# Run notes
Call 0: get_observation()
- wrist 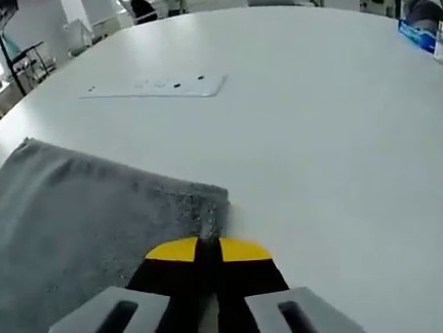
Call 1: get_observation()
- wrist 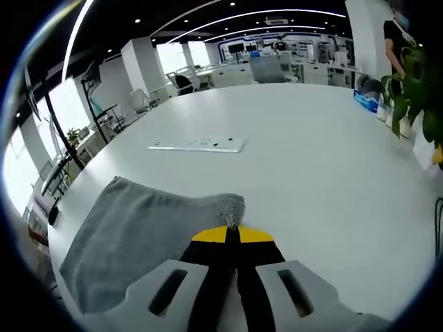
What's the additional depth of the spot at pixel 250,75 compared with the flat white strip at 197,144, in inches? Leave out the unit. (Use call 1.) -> 65.6
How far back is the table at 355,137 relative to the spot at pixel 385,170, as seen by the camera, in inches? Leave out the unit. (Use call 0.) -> 1.0
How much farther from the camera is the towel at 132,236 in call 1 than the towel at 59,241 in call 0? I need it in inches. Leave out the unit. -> 1.4
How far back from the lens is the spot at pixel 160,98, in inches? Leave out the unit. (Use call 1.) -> 130.8
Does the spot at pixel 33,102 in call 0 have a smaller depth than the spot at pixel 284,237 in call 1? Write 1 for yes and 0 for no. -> 0
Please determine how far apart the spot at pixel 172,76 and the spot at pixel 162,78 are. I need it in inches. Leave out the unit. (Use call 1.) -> 88.9
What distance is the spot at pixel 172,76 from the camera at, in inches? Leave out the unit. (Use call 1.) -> 78.7
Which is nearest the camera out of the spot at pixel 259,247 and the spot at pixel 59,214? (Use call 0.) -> spot at pixel 259,247
